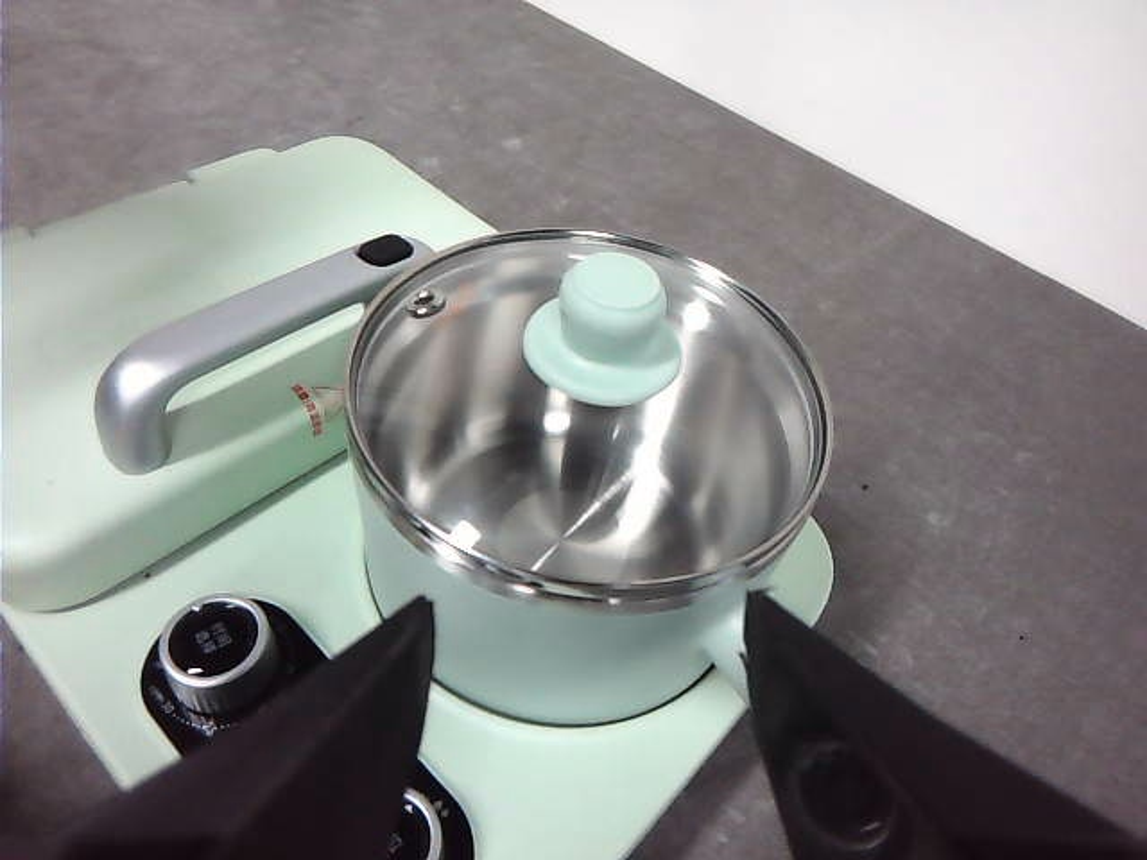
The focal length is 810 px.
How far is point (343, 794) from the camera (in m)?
0.09
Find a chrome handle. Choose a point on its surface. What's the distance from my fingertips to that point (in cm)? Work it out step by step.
Where the fingertips would meet: pixel (594, 620), depth ≈ 12.3 cm
Chrome handle: pixel (215, 350), depth ≈ 27.7 cm
Forward = object depth - fingertip depth = 27.7 - 12.3 = 15.4 cm
Right of the fingertips ≈ -12.8 cm
Down from the fingertips ≈ -5.6 cm
Straight-line distance = √(forward² + right² + down²) = √(15.4² + (-12.8)² + (-5.6)²) = 20.8 cm
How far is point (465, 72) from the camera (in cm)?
70.2
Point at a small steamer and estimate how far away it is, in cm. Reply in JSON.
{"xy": [556, 627], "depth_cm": 22.4}
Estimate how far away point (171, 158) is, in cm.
55.8
